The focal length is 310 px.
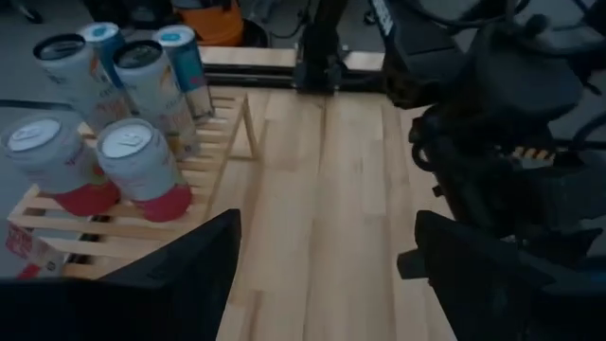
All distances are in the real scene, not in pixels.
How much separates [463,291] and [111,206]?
0.429 metres

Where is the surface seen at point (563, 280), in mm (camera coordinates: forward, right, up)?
(61, 52, -21)

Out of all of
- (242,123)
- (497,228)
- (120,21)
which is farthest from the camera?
(120,21)

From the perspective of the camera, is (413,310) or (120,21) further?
(120,21)

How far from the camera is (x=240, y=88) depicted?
32.30 inches

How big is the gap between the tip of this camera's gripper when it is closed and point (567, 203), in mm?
185

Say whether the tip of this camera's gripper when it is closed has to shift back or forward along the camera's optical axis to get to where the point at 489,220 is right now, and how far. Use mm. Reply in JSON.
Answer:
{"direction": "forward", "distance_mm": 135}

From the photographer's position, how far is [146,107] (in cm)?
35.8

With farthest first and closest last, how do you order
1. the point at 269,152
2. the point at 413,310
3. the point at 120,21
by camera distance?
the point at 120,21 > the point at 269,152 > the point at 413,310

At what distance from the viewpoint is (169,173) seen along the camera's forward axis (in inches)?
13.17

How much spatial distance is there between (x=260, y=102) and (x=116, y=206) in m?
0.463

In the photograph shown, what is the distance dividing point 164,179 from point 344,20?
285.6 centimetres

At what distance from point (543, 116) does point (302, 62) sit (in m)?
0.705

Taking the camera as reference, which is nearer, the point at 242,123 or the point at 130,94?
the point at 130,94

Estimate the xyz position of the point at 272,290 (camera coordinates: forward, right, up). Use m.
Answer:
(0.494, -0.053, -0.188)

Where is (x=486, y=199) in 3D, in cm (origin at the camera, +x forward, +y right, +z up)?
(24.9, 14.8, -2.1)

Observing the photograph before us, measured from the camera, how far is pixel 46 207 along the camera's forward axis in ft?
1.310

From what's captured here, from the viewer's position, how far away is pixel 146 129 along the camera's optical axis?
31.5 cm

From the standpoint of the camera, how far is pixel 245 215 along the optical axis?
580 millimetres

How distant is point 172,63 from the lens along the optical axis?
400 millimetres

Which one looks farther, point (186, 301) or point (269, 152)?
point (269, 152)

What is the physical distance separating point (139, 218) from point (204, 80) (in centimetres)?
21.1

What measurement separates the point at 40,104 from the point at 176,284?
2.814m

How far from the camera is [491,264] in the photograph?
7.0cm

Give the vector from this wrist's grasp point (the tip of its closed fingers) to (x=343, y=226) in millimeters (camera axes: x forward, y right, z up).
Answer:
(453, 60, -78)

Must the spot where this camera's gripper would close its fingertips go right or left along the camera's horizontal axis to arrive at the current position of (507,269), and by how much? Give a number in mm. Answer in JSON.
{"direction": "right", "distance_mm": 34}

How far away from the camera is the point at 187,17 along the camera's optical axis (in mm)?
2106
